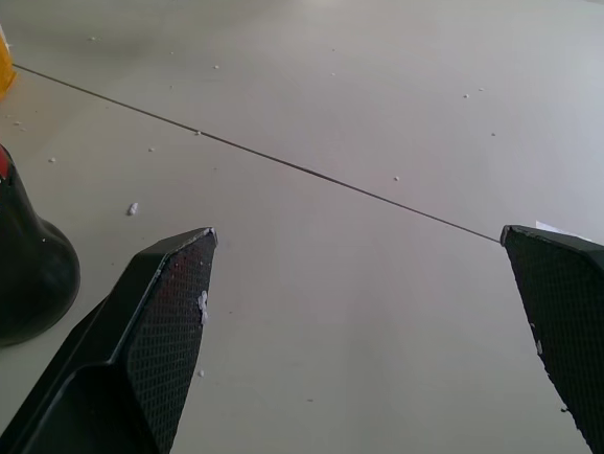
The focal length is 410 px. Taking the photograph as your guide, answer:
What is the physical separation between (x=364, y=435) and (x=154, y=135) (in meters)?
0.19

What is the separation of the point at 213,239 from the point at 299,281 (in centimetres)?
10.2

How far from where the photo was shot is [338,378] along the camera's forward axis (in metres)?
0.17

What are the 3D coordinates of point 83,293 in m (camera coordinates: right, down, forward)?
(-0.096, 0.029, 0.179)

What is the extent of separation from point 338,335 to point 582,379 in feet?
0.39

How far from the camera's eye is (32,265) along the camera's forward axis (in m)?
0.16

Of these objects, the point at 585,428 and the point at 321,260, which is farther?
the point at 321,260

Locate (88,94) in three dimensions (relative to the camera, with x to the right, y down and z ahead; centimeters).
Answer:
(-13.3, -8.2, 25.2)

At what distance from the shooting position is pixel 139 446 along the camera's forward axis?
0.07 m

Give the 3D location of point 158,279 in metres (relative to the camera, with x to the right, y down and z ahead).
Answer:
(-0.024, 0.009, 0.070)

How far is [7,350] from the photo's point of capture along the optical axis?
0.541 ft

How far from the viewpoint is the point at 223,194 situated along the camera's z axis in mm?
224

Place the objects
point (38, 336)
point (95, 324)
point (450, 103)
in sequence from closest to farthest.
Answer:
point (95, 324)
point (38, 336)
point (450, 103)

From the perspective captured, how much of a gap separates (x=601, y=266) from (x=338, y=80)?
267mm

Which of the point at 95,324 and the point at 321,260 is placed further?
the point at 321,260

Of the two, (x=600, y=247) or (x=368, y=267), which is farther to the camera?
(x=368, y=267)

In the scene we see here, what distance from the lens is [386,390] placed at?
0.17 meters

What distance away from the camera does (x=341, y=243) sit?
0.22 meters

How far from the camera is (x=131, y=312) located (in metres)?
0.06

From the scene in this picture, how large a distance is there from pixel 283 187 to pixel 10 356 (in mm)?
148

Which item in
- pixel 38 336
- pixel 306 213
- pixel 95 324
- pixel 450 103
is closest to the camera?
pixel 95 324

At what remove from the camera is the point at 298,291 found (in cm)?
19.4

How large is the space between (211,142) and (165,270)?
0.607ft
